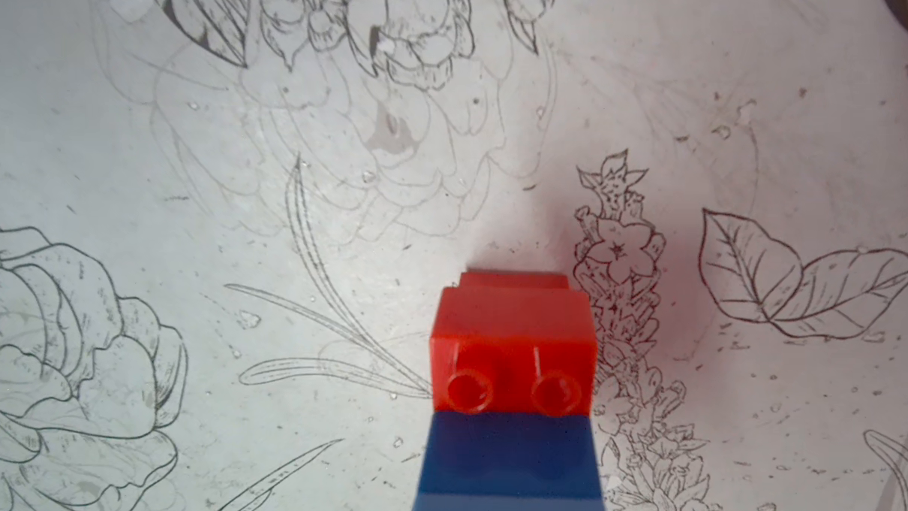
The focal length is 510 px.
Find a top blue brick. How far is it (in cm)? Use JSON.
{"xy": [524, 455], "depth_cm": 9.3}
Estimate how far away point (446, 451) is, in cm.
9.4
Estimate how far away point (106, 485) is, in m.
0.197
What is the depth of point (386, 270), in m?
0.155
